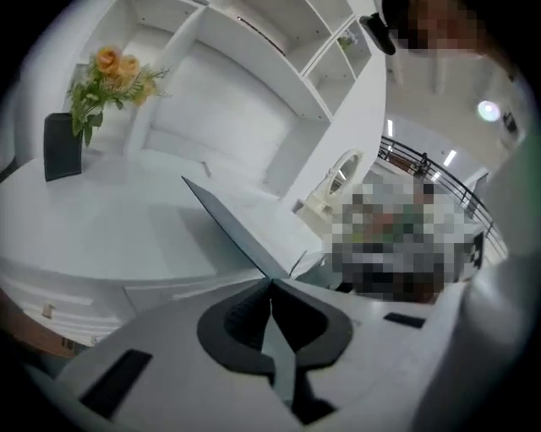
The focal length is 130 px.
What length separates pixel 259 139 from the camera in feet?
2.196

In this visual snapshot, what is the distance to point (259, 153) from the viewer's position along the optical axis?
0.727 meters

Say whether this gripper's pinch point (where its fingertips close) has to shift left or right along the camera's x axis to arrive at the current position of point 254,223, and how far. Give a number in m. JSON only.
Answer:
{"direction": "left", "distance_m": 0.047}

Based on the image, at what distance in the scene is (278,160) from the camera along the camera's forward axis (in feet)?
2.553

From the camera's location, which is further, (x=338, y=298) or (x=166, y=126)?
(x=166, y=126)

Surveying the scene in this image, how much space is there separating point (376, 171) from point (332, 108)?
396.3cm

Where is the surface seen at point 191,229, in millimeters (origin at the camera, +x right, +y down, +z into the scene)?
(-137, 24, 204)

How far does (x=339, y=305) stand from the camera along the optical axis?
5.5 centimetres

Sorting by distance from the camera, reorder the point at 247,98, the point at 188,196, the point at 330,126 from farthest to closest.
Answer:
the point at 330,126 > the point at 247,98 > the point at 188,196

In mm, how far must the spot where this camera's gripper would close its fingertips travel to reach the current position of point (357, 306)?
71

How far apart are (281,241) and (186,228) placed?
0.758ft

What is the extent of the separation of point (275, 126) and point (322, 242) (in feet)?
2.269

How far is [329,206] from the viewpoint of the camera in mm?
1363

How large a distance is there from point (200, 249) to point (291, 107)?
2.796 feet

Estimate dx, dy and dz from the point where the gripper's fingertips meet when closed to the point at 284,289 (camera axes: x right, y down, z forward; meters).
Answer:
(0.003, 0.001, -0.024)

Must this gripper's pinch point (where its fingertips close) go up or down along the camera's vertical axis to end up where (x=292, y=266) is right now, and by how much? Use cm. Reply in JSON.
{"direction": "down", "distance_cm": 6.0}

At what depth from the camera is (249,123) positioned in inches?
22.95

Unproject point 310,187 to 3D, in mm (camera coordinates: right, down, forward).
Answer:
(420, -292, 1248)

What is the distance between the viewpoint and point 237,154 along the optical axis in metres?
0.661

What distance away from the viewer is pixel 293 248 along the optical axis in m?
0.345

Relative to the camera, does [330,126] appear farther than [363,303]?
Yes

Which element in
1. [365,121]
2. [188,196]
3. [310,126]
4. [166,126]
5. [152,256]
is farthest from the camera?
[365,121]

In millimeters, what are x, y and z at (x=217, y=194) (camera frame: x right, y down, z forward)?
(-160, -68, 375)

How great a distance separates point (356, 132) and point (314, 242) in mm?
1386

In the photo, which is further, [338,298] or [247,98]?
[247,98]

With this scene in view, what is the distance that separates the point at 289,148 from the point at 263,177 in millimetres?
253

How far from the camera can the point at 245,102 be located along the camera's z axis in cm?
49.9
